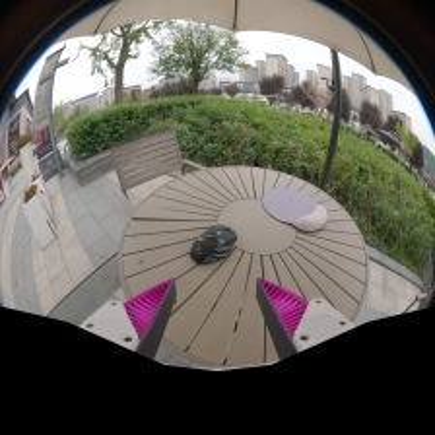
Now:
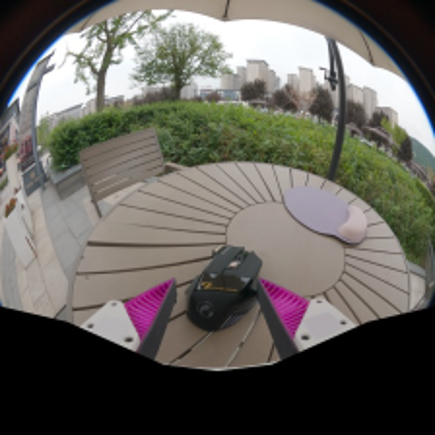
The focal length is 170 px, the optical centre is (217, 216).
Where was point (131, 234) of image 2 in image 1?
[161, 213]
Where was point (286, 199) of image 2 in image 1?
[265, 196]
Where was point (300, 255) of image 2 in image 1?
[260, 232]
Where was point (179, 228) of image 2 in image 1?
[191, 211]
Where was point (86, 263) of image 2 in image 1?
[132, 229]
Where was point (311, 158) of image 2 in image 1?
[314, 160]
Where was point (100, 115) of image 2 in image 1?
[119, 109]
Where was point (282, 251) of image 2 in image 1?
[249, 228]
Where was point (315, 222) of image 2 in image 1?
[280, 213]
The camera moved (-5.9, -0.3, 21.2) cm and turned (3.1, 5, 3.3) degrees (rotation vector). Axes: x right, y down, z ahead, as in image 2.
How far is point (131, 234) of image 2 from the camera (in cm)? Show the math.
Match in image 1: (161, 213)
Lens distortion: too large to triangulate
Estimated depth ≈ 29.3 cm
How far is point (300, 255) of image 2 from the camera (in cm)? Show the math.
Match in image 1: (260, 232)
Lens distortion: too large to triangulate
Estimated depth ≈ 26.2 cm
